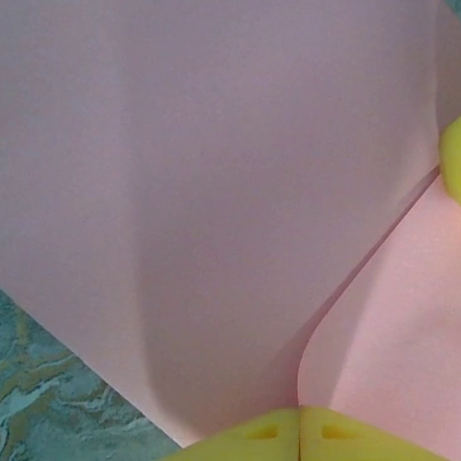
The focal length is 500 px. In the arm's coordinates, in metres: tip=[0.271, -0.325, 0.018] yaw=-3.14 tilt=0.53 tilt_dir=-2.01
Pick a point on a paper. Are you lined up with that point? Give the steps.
Paper: pixel (193, 172)
Where the gripper would land: (292, 431)
Error right in the image: about -0.019 m
Error up in the image: about 0.049 m
Image right, in the arm's axes = (cos(yaw), sin(yaw)) = (cos(-3.14), sin(-3.14)) = (-1.000, -0.002)
Image up, in the arm's axes = (-sin(yaw), cos(yaw)) = (0.002, -1.000)
Move = error right * image right + error up * image up = -0.019 * (-1.000, -0.002) + 0.049 * (0.002, -1.000) = (0.019, -0.049) m
New position = tip + move = (0.271, -0.325) + (0.019, -0.049) = (0.290, -0.374) m
Distance to move = sqrt(0.019^2 + (-0.049)^2) = 0.053 m
Lined up (within 0.02 m)? 0.053 >= 0.02, so no
